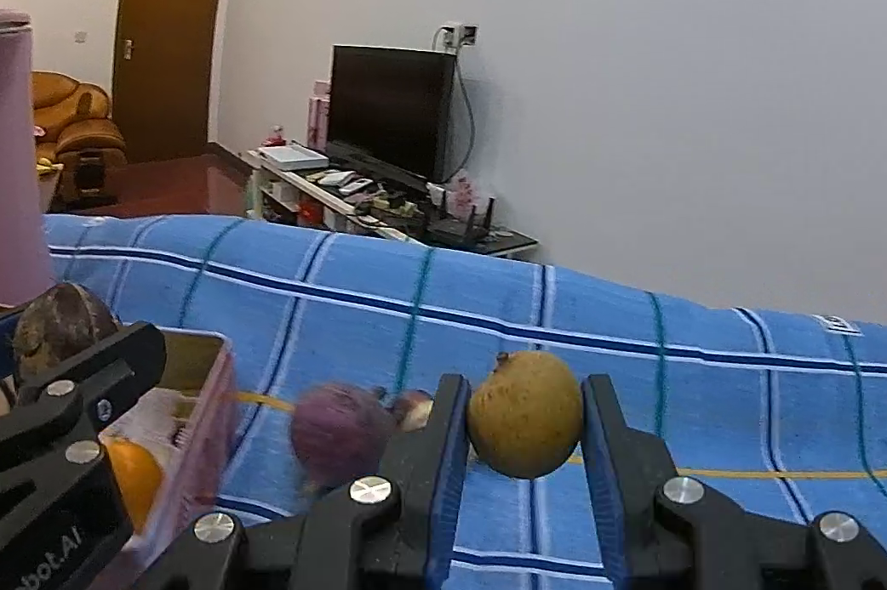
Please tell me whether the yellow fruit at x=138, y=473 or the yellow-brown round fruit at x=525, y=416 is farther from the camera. The yellow fruit
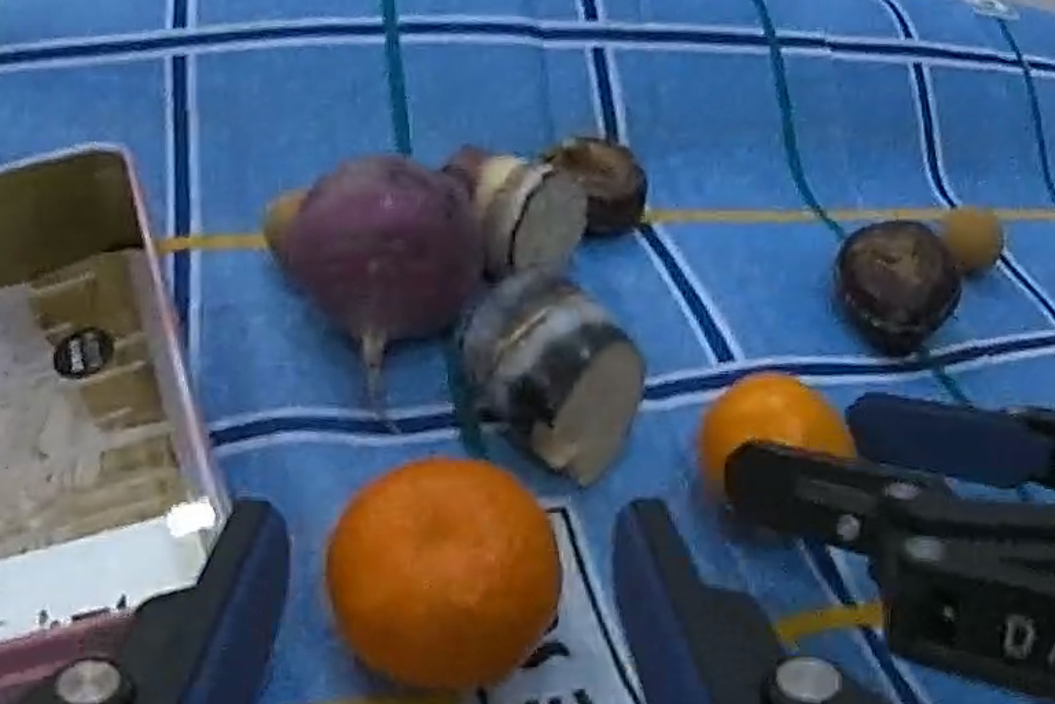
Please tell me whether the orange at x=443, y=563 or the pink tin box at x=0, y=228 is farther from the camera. The pink tin box
